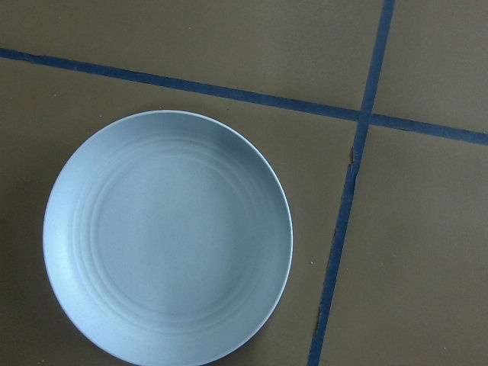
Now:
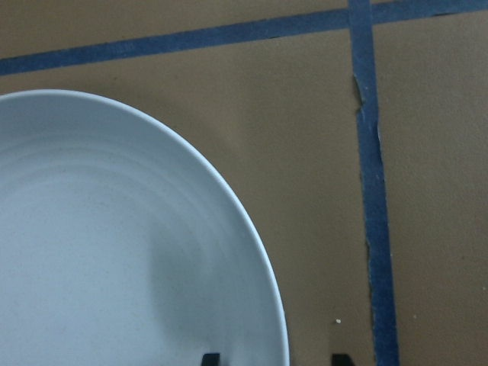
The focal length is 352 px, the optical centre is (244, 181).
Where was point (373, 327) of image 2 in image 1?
[327, 269]
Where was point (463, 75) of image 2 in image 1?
[403, 162]
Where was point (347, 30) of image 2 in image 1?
[356, 122]
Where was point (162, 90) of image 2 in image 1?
[252, 124]
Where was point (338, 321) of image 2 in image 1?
[312, 263]
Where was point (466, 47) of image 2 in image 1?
[409, 149]
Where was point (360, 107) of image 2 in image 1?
[351, 163]
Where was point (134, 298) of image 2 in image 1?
[214, 228]
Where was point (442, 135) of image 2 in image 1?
[385, 188]
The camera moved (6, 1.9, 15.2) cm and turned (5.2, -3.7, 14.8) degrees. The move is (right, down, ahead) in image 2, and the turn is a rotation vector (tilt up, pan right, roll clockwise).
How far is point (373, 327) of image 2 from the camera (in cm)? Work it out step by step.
Match in image 1: (327, 269)
Lens distortion: small
With the camera's turn undone = (327, 269) rotated by (-5.2, 3.7, -14.8) degrees = (379, 277)
Parallax in y = 277 - 327 = -50 px
Pixels from centre = 277 - 181 = 96 px
Depth = (focal length * move down - pixels from centre * move ahead) / parallax = (352 * 1.9 - 96 * 15.2) / (-50) = (668.8 - 1459.2) / (-50) = -790.4 / (-50) = 15.8 cm
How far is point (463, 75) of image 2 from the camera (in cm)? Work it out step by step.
Match in image 1: (403, 162)
Lens distortion: small
With the camera's turn undone = (403, 162) rotated by (-5.2, 3.7, -14.8) degrees = (424, 150)
Parallax in y = 150 - 75 = 75 px
Pixels from centre = 150 - 181 = -31 px
Depth = (focal length * move down - pixels from centre * move ahead) / parallax = (352 * 1.9 - (-31) * 15.2) / 75 = (668.8 - (-471.2)) / 75 = 1140 / 75 = 15.2 cm
